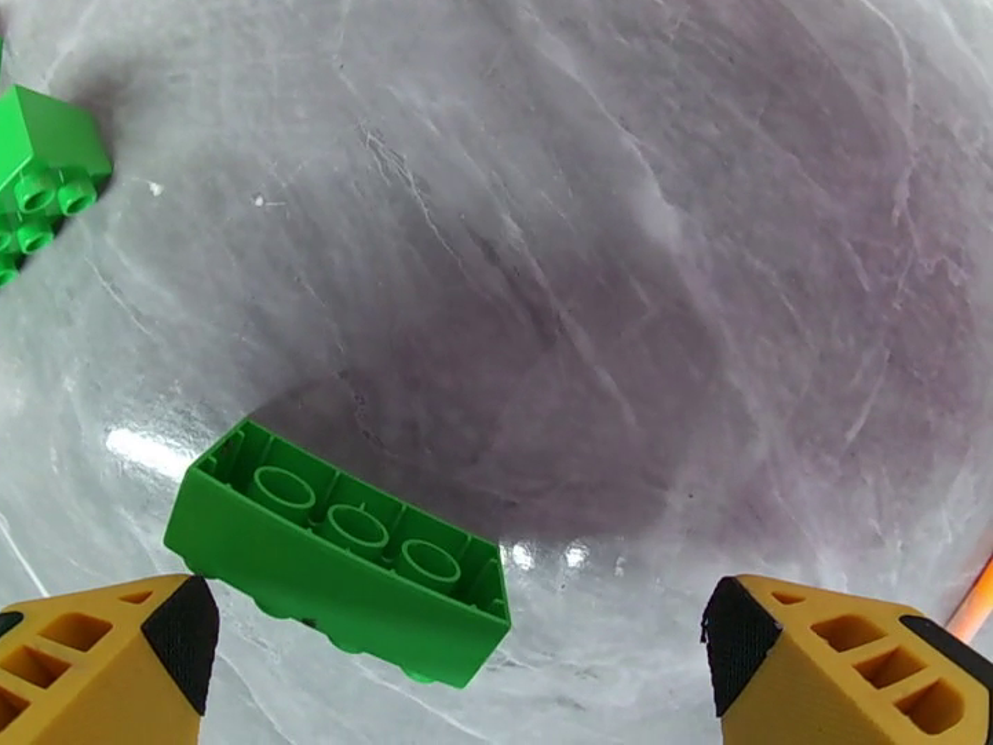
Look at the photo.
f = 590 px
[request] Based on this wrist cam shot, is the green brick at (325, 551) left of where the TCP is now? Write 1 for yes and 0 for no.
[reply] 1
